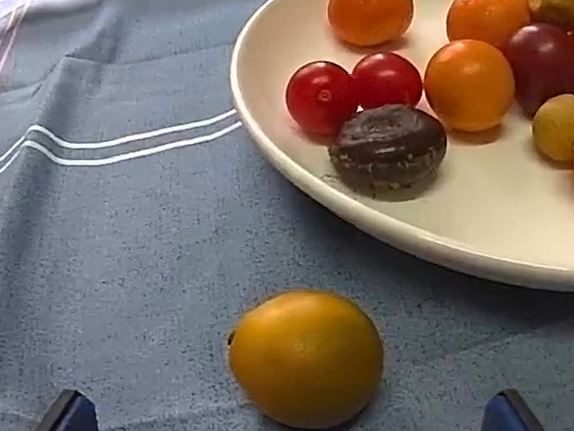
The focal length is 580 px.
The real width of the yellow-orange citrus fruit located at column 306, row 357 is roughly 39mm.
The camera is separated from the yellow-orange citrus fruit located at column 306, row 357 by 143mm.
